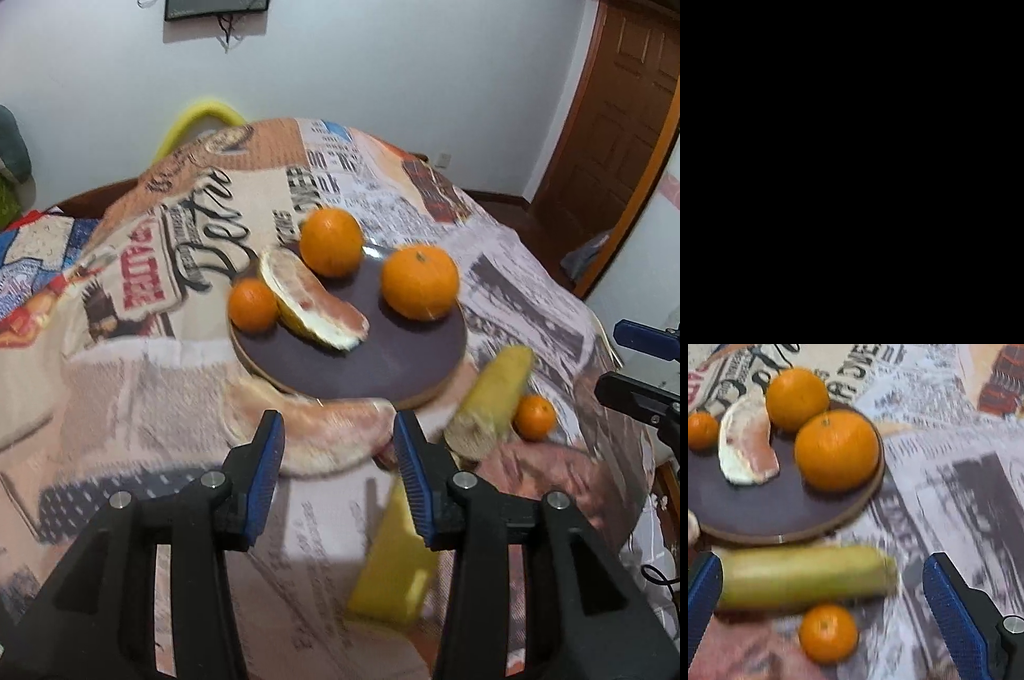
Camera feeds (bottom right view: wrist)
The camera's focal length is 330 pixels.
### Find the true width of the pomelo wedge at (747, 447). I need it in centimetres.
5.2

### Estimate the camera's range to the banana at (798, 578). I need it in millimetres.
183

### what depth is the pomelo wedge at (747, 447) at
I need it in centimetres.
29.9

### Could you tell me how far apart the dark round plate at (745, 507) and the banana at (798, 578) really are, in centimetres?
10.6

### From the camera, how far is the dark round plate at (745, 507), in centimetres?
27.0

